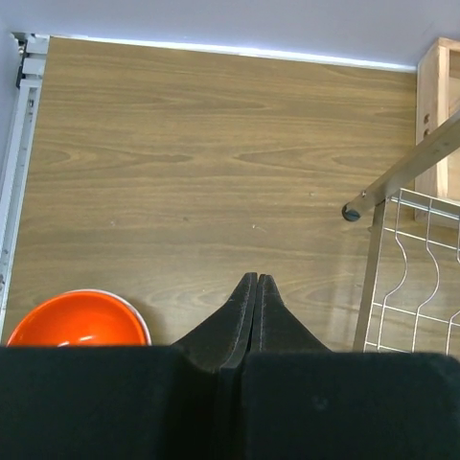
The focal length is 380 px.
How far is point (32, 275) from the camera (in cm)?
38.8
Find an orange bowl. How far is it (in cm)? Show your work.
Pixel: (79, 322)
Edges: (23, 318), (141, 317)
Span in the image = √((141 − 23)² + (318 − 317)²) = 118 px
Physical span ≈ 9.4 cm
Depth = focal length × physical span / span in the image = 380 × 9.4 / 118 = 30.3 cm
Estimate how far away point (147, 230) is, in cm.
41.6
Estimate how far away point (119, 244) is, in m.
0.408
